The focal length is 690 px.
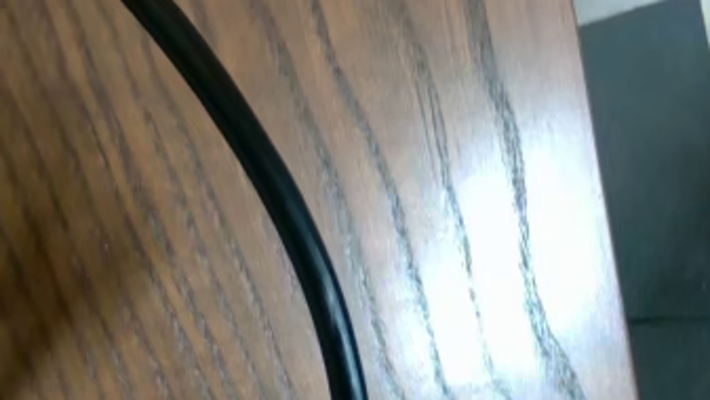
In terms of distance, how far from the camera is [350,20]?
14.1cm

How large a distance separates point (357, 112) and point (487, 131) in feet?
0.099

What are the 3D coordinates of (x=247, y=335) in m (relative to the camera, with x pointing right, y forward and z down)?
(-0.023, 0.144, 0.029)

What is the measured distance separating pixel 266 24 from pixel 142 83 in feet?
0.088

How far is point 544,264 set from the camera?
16.1 cm

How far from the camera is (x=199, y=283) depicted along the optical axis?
0.140 meters

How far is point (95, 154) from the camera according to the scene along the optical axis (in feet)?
0.430

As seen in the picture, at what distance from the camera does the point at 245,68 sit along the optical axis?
137 millimetres

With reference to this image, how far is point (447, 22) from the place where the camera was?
5.78 inches

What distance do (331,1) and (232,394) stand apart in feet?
0.278

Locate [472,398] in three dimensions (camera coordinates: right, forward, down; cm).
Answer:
(2.8, 16.1, 4.8)

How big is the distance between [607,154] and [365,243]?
3.415 ft

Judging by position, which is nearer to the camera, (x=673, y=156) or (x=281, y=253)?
(x=281, y=253)

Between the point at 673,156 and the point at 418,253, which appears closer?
the point at 418,253

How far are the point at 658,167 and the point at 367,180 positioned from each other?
111.1 centimetres

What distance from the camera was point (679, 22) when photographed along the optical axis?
1.127 metres

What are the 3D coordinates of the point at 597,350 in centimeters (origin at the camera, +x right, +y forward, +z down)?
(6.0, 16.9, 3.8)

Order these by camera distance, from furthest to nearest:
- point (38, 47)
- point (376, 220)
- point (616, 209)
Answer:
point (616, 209), point (376, 220), point (38, 47)

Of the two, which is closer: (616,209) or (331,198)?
(331,198)

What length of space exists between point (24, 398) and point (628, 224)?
1.125 meters

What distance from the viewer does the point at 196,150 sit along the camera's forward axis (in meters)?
0.136

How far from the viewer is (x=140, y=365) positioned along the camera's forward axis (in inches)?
5.45

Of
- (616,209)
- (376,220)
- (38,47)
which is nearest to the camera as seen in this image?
(38,47)
